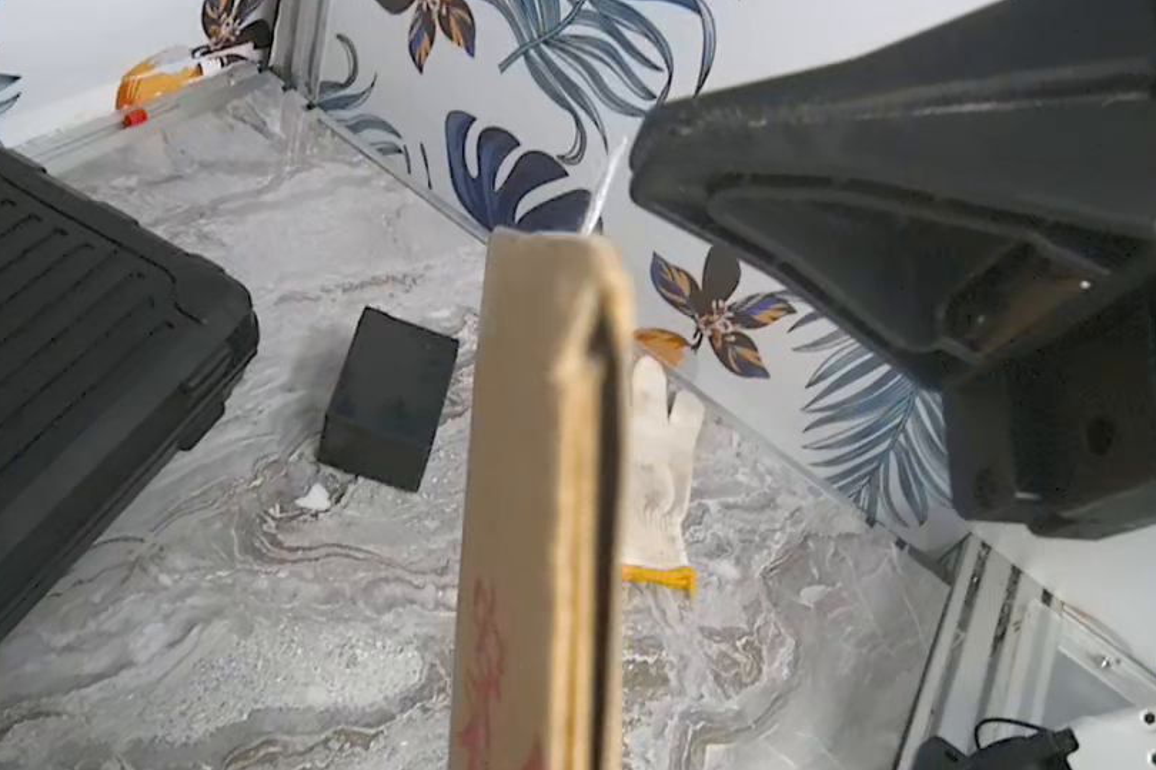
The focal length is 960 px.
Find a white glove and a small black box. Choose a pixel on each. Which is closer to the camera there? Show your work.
White glove: at (670, 428), depth ≈ 75.3 cm
Small black box: at (386, 411), depth ≈ 62.3 cm
Depths: 62.3 < 75.3
Answer: small black box
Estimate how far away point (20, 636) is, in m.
0.491
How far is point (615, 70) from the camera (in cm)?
76.0
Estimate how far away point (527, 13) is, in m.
0.777
